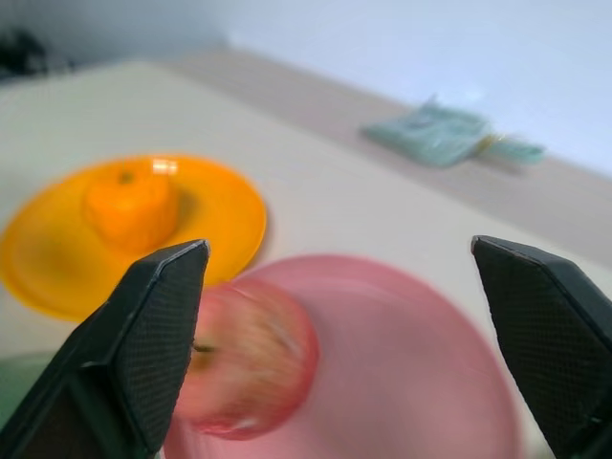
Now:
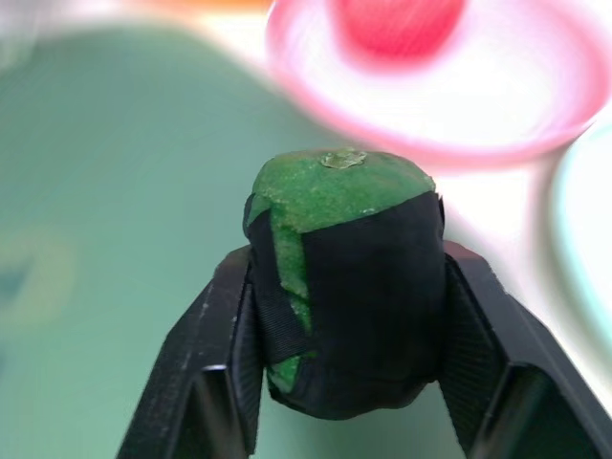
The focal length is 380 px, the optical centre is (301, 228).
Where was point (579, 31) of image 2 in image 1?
[484, 354]
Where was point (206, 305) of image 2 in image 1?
on the gripper
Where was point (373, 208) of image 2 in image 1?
moved
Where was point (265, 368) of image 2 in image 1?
on the gripper
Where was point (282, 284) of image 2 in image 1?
moved
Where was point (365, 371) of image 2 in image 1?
moved
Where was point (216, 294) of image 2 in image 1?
on the gripper
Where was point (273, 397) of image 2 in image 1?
on the gripper
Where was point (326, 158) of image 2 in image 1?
moved
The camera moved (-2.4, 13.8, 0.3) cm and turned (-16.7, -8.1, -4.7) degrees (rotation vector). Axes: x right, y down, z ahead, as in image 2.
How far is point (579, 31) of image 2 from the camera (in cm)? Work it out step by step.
In image 1: (484, 354)
Lens distortion: small
Corrected for the turn = (484, 354) rotated by (16.7, 8.1, 4.7) degrees = (535, 261)
Parallax in y = 261 - 31 = 230 px
Pixels from centre = 261 - 228 = 33 px
Depth = (focal length · move down - pixels from centre · move ahead) / parallax = (380 · 13.8 - 33 · 0.3) / 230 = (5244 - 9.9) / 230 = 5234.1 / 230 = 22.8 cm
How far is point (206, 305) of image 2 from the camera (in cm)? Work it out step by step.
In image 1: it moves with the camera, so can't triangulate
Depth by eye ≈ 6.8 cm
